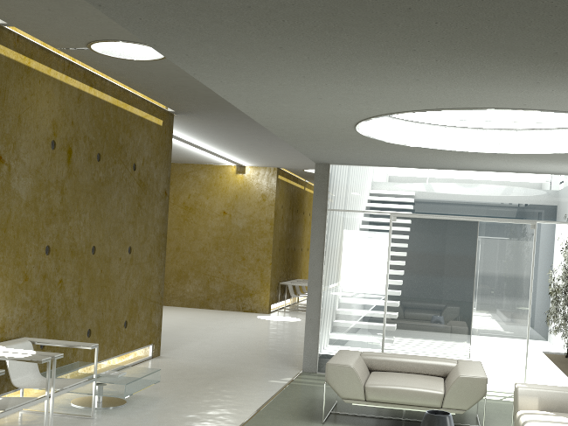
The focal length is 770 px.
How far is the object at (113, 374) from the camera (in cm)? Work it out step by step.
Edge pixels: (98, 375), (125, 372)
Physical span ≈ 25.9 cm
Span in the image = √((125 − 98)² + (375 − 372)²) = 27 px
Depth = focal length × physical span / span in the image = 770 × 25.9 / 27 = 738.6 cm
